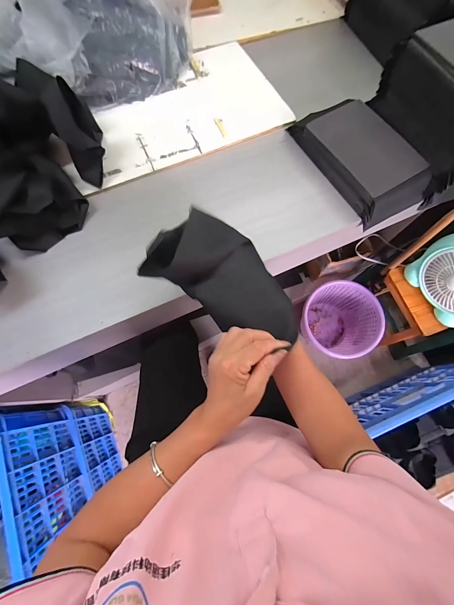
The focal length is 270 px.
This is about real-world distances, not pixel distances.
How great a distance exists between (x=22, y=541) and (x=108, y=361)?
1.717 feet

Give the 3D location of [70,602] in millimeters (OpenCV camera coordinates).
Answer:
(-127, 242, 219)

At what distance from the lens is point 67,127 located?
1.570 feet

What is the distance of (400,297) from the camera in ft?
2.793

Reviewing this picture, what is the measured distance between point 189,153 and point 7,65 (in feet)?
1.150

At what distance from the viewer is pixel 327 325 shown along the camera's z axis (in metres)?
1.208

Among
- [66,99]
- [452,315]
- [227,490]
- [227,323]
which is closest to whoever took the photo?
[227,490]

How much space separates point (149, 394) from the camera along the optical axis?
577mm

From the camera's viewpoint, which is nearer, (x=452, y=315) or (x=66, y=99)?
(x=66, y=99)

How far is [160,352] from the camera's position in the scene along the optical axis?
604mm

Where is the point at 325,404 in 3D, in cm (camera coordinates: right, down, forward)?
(13.7, 14.3, 38.2)

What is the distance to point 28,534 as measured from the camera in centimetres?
53.5

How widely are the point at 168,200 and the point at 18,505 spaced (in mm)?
665

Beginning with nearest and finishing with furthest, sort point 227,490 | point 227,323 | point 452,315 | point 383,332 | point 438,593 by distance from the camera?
point 438,593 → point 227,490 → point 227,323 → point 452,315 → point 383,332

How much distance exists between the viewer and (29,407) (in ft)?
2.465

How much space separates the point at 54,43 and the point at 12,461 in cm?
81.9

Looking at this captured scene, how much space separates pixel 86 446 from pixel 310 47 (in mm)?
1272

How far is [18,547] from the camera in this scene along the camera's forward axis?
1.618ft

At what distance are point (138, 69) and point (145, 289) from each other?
1.671ft

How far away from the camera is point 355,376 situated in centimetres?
116.4

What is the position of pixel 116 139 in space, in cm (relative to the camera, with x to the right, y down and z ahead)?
(-24.7, -36.3, 59.8)

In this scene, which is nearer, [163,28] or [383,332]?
[163,28]

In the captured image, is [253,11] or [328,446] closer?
[328,446]
